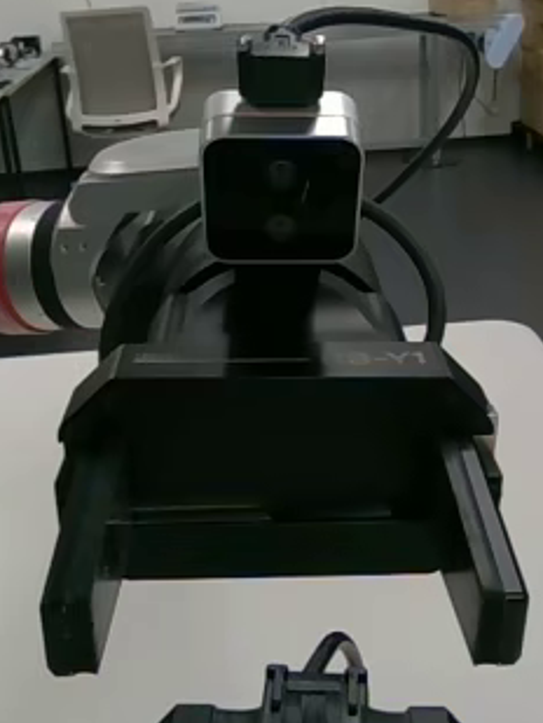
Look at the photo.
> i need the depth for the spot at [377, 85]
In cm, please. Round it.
492 centimeters
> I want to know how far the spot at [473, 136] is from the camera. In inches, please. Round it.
211 inches
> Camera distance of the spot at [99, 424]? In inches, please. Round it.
10 inches
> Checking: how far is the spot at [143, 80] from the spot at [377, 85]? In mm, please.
1444 millimeters
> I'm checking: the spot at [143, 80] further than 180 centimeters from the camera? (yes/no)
yes
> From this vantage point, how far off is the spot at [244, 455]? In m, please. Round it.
0.26 meters
